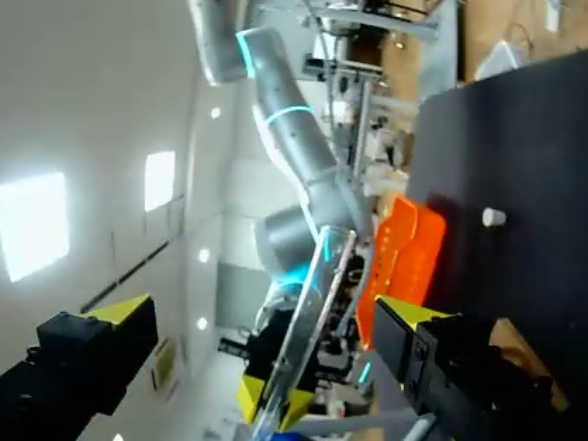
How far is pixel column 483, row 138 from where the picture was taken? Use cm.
About 37.2 cm.

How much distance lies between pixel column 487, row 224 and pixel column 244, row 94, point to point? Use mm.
About 5324 mm.

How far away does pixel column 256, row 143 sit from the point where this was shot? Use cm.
About 517.4 cm.

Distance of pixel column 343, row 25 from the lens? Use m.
About 3.484 m.

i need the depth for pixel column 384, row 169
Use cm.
About 297.5 cm.

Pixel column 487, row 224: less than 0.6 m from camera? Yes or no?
Yes.

